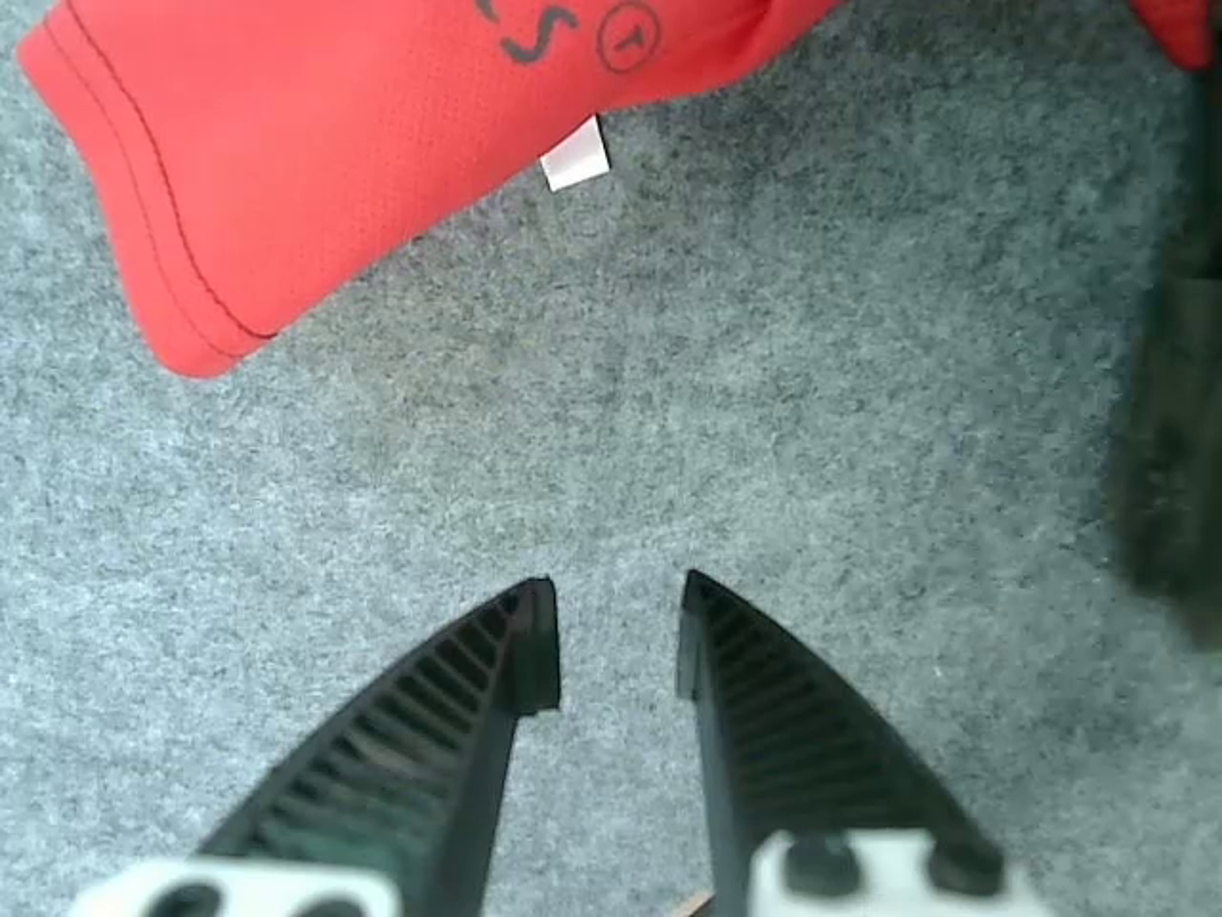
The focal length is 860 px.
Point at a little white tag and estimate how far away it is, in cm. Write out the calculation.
Pixel: (573, 157)
Edge pixels: (540, 166), (605, 143)
Span in the image = √((605 - 540)² + (166 - 143)²) = 69 px
Real span ≈ 1.5 cm
Depth = focal length · real span / span in the image = 860 · 1.5 / 69 = 18.7 cm
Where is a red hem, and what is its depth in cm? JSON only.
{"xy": [157, 211], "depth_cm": 15.2}
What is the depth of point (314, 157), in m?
0.142
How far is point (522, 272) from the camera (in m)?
0.200
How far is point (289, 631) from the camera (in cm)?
23.2
